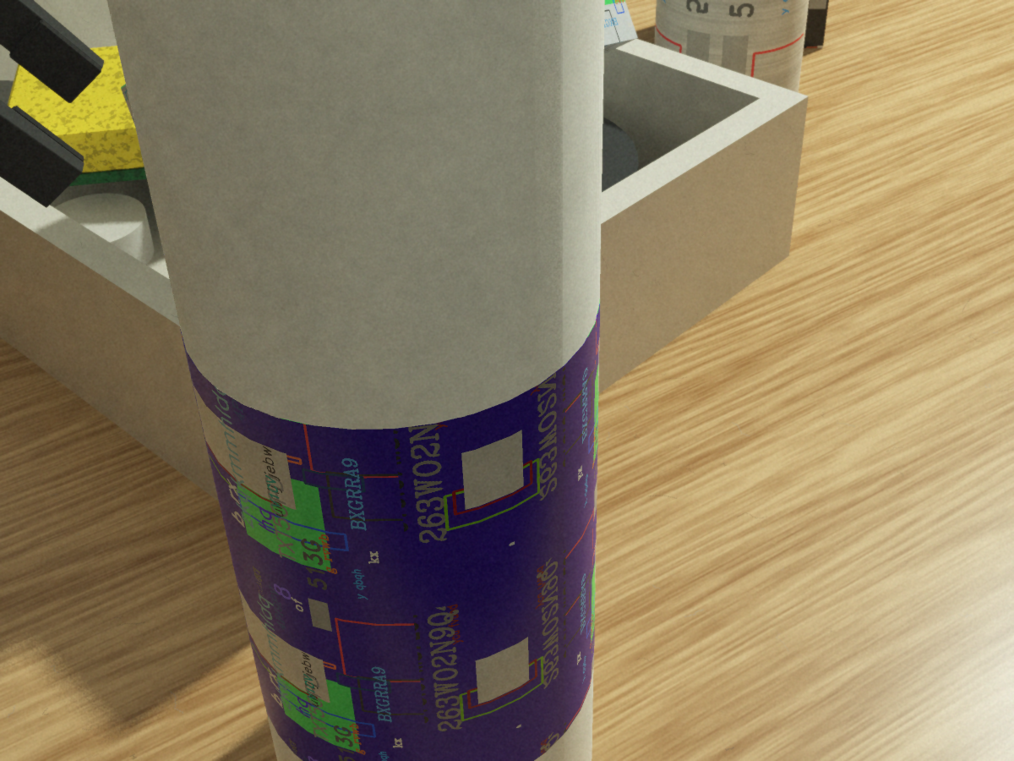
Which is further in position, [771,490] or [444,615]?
[771,490]

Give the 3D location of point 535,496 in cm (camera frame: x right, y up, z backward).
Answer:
(0.6, -2.4, -26.9)

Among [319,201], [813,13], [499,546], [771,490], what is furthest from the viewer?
[813,13]

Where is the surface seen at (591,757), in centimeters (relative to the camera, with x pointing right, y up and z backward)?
(2.4, -10.6, -36.9)

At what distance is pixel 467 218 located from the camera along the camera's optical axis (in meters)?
0.221

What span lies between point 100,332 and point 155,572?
89mm

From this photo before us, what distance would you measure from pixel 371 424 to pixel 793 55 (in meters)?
0.462

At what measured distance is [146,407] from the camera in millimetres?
462

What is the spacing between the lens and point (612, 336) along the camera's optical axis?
0.488m

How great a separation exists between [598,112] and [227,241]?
0.071 m

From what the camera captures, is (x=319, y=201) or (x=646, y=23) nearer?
(x=319, y=201)

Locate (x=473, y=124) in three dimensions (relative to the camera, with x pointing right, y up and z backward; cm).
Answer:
(-0.5, 4.1, -21.1)

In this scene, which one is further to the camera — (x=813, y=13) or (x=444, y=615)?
(x=813, y=13)

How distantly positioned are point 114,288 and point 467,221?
9.62 inches

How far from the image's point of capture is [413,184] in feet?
0.700

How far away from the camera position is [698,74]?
54.2cm

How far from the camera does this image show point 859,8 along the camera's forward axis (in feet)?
2.550

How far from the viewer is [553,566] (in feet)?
0.942

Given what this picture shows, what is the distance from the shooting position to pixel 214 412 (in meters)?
0.262

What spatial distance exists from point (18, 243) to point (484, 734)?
27.4 cm

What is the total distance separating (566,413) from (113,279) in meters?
0.223

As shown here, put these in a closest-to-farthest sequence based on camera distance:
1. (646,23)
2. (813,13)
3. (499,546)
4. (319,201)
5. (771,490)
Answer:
(319,201) < (499,546) < (771,490) < (813,13) < (646,23)

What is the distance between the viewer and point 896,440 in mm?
472
